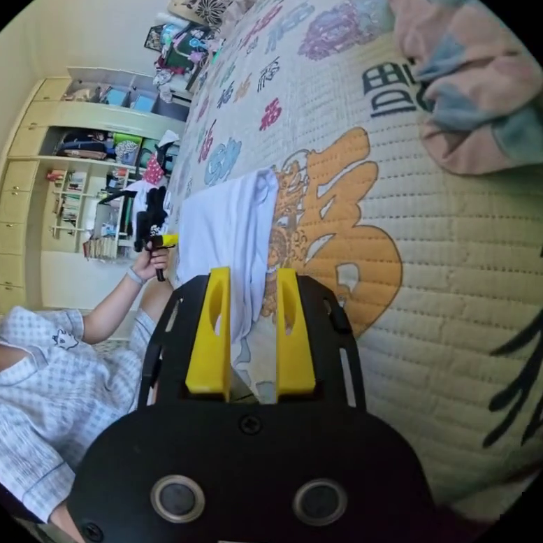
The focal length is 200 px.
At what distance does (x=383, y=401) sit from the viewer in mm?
96

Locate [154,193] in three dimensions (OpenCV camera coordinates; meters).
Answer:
(-0.550, -0.377, 0.793)

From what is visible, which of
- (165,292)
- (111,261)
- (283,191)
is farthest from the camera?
(111,261)

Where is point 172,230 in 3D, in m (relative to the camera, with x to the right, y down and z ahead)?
(-0.362, -0.154, 0.662)

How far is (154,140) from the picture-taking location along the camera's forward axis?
76.54 inches

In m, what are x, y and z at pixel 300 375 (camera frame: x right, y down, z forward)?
(0.011, 0.036, 0.063)

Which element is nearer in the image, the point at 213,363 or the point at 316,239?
the point at 213,363

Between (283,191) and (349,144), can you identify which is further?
(283,191)

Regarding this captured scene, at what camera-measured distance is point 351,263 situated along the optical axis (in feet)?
0.415

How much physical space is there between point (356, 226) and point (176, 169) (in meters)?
0.989

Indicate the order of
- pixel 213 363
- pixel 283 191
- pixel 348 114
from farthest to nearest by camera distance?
pixel 283 191
pixel 348 114
pixel 213 363

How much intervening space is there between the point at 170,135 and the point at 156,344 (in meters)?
1.690

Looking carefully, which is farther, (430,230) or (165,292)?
(165,292)

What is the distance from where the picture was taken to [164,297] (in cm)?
66.3

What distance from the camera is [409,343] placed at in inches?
3.63

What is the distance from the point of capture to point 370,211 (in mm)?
117

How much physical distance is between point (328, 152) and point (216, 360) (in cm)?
16.6

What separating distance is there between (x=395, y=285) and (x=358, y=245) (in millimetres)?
35

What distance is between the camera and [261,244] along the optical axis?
0.196 m

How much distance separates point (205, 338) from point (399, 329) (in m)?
0.104

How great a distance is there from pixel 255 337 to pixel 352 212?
151 mm

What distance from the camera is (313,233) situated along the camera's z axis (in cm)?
15.3

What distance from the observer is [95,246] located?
184.1 cm
